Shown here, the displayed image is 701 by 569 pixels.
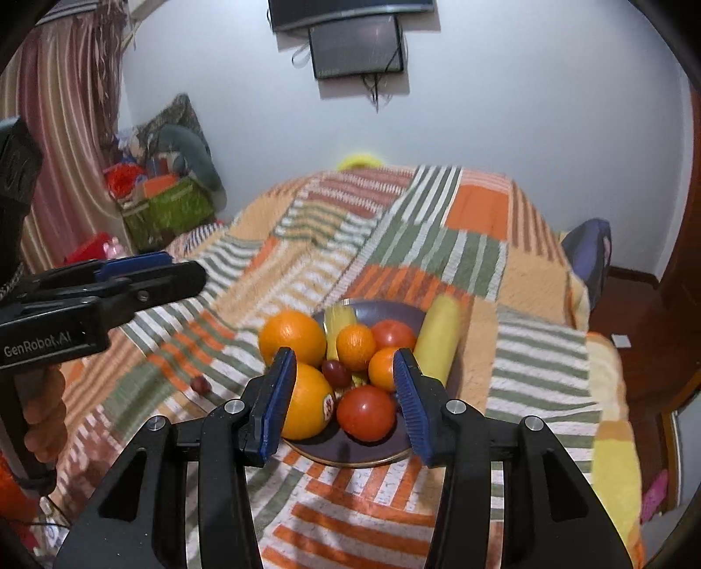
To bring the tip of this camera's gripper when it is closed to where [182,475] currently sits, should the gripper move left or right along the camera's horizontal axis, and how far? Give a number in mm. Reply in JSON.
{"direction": "left", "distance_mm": 51}

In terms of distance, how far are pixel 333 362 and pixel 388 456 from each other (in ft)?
0.288

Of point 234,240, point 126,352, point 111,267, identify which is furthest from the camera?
point 234,240

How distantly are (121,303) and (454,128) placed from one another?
128.9 centimetres

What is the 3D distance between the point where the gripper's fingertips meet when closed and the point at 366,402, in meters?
0.076

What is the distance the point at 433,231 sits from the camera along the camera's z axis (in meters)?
0.419

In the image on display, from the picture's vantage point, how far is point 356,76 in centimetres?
93.3

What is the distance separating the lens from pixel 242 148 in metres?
1.291

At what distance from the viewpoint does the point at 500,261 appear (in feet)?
1.161

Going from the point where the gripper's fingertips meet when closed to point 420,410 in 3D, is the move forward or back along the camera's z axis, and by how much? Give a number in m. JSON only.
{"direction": "back", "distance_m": 0.049}

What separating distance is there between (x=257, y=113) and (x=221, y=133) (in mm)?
269

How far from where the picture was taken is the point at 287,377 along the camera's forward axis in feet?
0.330

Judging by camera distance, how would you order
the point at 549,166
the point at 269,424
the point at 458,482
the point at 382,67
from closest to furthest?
1. the point at 458,482
2. the point at 269,424
3. the point at 382,67
4. the point at 549,166

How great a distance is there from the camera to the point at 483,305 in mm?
322

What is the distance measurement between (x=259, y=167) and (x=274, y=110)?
1.124ft

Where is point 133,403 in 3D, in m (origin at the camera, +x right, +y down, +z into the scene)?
(-0.240, 0.130, 0.222)

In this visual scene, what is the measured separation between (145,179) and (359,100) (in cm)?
123.9

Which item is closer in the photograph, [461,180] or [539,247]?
[539,247]

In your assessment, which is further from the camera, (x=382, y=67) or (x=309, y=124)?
(x=309, y=124)

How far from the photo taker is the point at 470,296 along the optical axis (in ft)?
1.115

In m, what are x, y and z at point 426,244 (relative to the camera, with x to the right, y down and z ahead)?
(0.128, -0.071, 0.398)

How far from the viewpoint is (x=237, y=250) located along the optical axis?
48.7 cm

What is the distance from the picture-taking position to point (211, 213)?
157.7cm

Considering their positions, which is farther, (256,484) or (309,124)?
(309,124)

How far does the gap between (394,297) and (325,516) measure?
10.23 inches

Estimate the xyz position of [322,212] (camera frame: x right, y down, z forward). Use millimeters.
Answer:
(-37, -142, 483)

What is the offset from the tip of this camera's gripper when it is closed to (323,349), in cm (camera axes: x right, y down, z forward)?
(-1.8, 1.8, 11.8)
